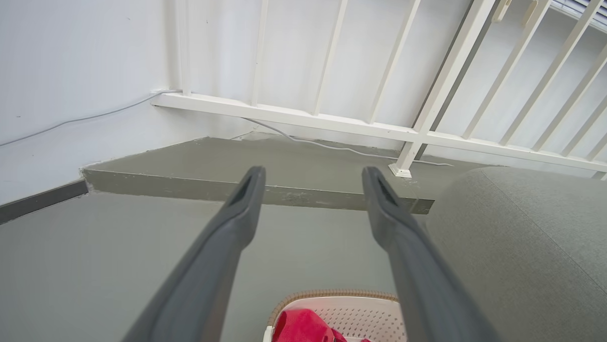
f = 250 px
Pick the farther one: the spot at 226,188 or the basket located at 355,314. spot at 226,188
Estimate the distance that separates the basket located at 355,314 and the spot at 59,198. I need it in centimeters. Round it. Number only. 77
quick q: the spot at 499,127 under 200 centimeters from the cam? yep
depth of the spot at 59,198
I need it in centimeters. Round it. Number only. 61
